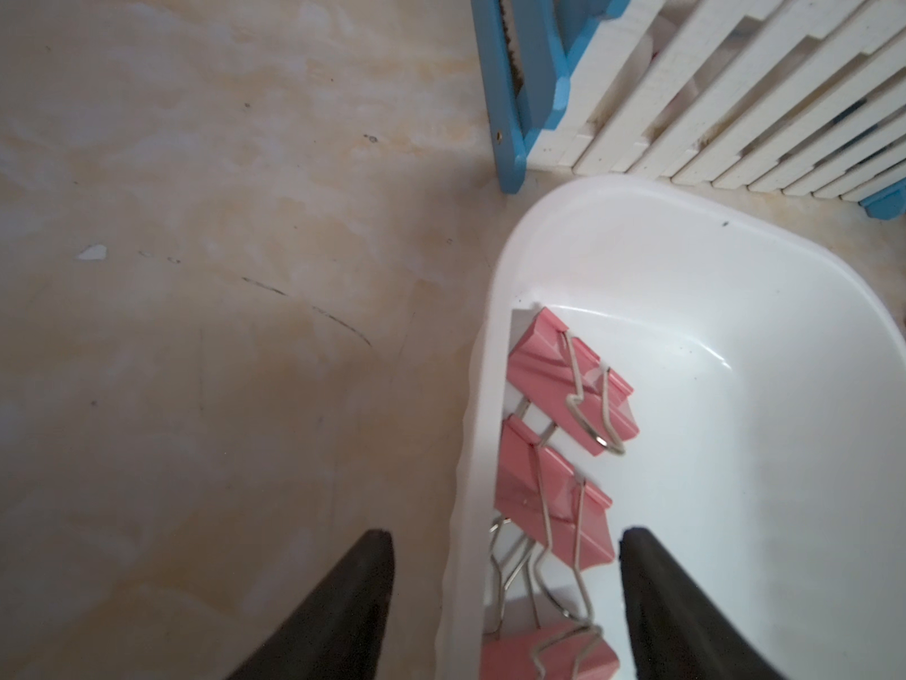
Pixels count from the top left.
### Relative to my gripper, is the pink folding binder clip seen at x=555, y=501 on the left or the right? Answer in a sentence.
To bring the tool in line with the pink folding binder clip seen at x=555, y=501, nudge it right.

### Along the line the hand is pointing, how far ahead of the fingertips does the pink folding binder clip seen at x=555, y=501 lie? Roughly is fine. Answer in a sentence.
Projected onto the approach axis, the distance from the fingertips to the pink folding binder clip seen at x=555, y=501 comes to 3 cm.

